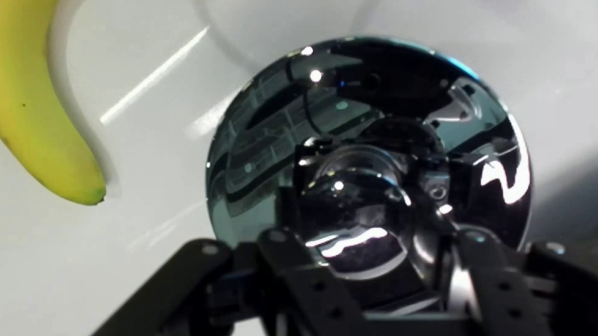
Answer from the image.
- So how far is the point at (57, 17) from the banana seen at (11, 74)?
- approx 4 cm
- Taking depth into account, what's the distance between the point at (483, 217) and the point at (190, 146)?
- The distance is about 17 cm.
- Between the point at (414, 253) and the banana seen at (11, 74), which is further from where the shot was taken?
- It would be the banana seen at (11, 74).
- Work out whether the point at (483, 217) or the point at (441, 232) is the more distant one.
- The point at (483, 217) is the more distant one.
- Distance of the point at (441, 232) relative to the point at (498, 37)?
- Roughly 15 cm.
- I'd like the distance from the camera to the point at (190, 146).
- Roughly 28 cm from the viewpoint.
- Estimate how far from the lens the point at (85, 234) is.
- 32 cm, roughly.
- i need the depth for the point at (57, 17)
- It's 24 cm away.
